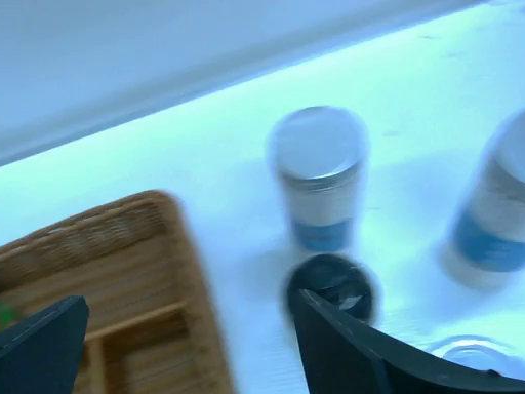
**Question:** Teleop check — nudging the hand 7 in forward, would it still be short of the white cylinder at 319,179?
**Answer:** no

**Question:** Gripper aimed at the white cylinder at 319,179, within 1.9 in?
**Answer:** no

